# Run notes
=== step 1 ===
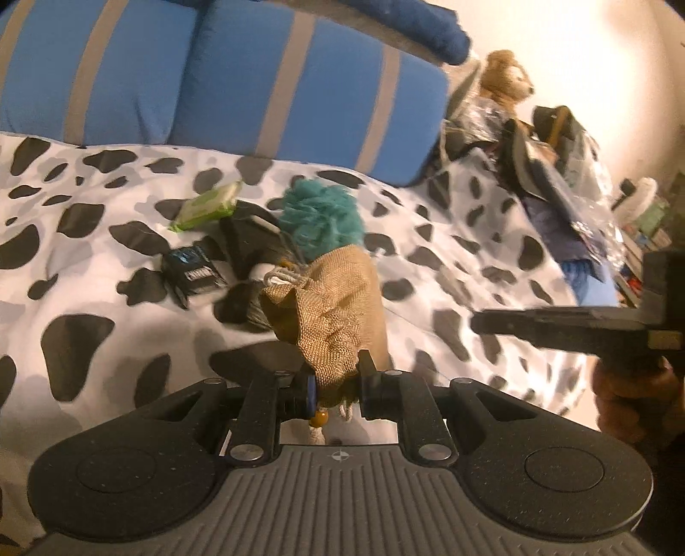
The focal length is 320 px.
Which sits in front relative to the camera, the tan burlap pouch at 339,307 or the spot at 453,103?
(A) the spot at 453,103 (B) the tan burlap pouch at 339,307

(B) the tan burlap pouch at 339,307

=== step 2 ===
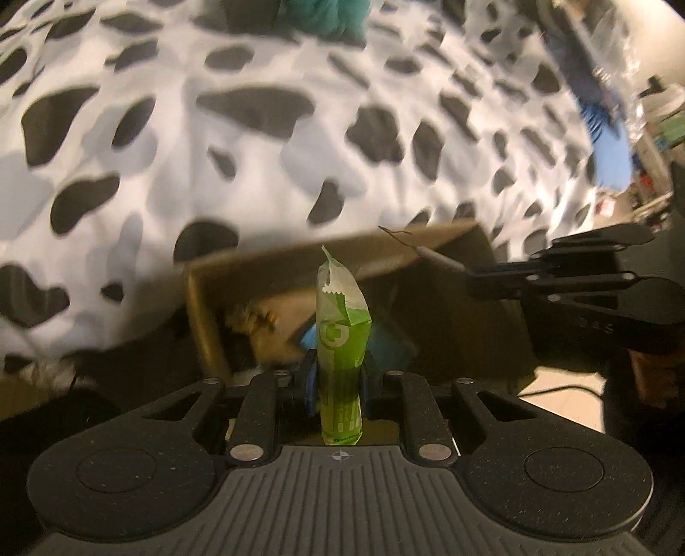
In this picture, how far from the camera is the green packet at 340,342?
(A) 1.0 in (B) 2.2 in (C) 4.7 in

(C) 4.7 in

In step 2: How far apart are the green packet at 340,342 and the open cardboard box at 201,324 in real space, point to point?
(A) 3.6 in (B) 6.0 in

(A) 3.6 in

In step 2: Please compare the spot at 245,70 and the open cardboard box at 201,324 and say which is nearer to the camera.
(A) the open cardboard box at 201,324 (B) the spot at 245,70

(A) the open cardboard box at 201,324

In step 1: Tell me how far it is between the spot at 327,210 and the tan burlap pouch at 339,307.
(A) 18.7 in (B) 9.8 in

(B) 9.8 in

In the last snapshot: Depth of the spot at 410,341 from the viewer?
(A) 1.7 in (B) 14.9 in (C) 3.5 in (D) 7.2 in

(B) 14.9 in

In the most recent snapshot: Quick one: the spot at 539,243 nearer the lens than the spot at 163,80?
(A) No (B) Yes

(A) No

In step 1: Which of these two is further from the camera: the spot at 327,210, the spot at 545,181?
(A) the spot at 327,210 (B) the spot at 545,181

(B) the spot at 545,181

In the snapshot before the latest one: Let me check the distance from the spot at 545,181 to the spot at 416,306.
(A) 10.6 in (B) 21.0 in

(B) 21.0 in

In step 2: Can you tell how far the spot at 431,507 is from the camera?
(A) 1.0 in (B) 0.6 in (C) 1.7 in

(C) 1.7 in

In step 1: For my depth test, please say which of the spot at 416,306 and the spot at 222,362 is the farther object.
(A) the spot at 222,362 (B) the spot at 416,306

(B) the spot at 416,306

